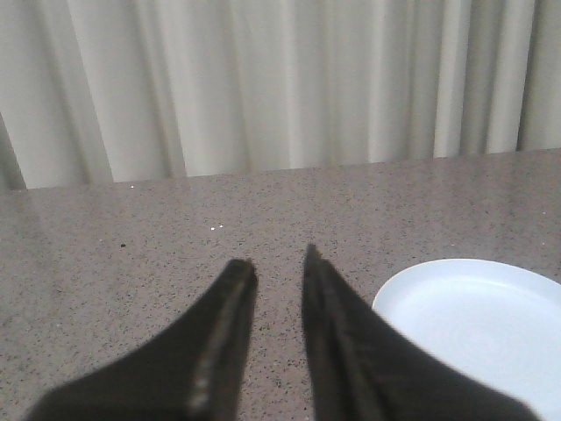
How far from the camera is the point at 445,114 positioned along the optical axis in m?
0.69

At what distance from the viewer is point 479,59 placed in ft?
2.19

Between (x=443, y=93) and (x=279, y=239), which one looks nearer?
(x=279, y=239)

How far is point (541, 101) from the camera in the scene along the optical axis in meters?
0.70

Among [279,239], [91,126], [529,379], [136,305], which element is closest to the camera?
[529,379]

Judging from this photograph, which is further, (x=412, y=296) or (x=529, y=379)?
(x=412, y=296)

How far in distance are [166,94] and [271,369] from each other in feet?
1.62

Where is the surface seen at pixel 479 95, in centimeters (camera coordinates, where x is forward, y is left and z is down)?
(69.1, -31.7, -15.3)

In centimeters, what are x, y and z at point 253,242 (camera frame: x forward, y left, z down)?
(53.3, 3.4, 6.4)

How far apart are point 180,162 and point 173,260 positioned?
0.902 ft

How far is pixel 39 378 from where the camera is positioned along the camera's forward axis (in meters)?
0.37

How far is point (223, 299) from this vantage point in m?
0.09

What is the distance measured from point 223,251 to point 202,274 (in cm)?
4.7

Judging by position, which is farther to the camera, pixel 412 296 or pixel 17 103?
pixel 17 103

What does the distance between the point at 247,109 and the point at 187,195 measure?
0.570ft

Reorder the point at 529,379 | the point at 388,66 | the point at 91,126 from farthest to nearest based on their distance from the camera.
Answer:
1. the point at 91,126
2. the point at 388,66
3. the point at 529,379

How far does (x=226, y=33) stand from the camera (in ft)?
2.17

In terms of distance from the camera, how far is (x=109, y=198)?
2.275ft

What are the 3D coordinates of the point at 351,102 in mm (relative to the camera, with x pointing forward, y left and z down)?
(696, -114, -144)

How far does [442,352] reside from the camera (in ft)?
1.17

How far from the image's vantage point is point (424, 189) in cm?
61.7

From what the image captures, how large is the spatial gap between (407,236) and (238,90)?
1.185 feet

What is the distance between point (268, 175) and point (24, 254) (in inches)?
14.35
